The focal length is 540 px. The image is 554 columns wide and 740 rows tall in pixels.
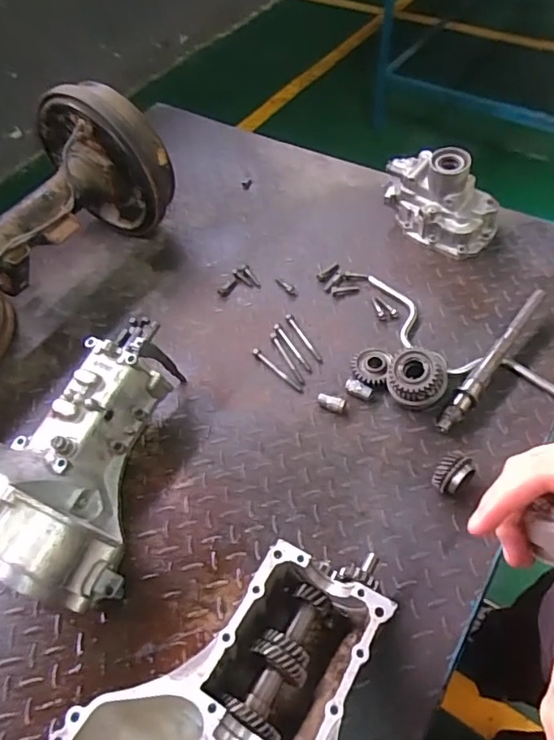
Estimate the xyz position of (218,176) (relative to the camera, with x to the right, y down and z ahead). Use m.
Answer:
(-0.120, -0.394, 1.098)

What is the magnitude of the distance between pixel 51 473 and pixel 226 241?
54.2cm

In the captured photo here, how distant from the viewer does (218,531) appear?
694mm

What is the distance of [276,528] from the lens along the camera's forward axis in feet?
2.264

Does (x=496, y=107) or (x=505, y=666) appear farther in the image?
(x=496, y=107)

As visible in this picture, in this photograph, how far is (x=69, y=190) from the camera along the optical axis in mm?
878

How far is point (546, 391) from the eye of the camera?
76.9cm

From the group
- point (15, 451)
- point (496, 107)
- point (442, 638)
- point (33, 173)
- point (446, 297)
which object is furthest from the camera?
point (33, 173)

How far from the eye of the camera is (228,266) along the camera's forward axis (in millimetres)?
975

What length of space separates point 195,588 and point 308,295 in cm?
49.8

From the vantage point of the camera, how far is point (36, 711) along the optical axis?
0.592 meters

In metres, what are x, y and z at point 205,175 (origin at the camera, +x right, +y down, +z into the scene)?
(-0.146, -0.396, 1.097)

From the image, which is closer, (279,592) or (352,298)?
(279,592)

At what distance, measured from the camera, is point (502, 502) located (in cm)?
26.9

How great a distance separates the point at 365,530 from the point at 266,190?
70.4 centimetres

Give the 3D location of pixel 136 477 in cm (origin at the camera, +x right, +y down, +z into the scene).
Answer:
(-19.6, 15.0, 74.9)

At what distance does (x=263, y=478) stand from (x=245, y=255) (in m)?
0.436

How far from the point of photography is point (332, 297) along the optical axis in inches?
36.10

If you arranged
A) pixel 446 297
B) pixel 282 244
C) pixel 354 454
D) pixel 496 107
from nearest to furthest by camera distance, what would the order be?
1. pixel 354 454
2. pixel 446 297
3. pixel 282 244
4. pixel 496 107

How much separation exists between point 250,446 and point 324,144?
73.12 inches

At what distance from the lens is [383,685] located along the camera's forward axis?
580 millimetres

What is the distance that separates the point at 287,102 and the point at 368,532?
84.92 inches

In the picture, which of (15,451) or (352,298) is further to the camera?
(352,298)
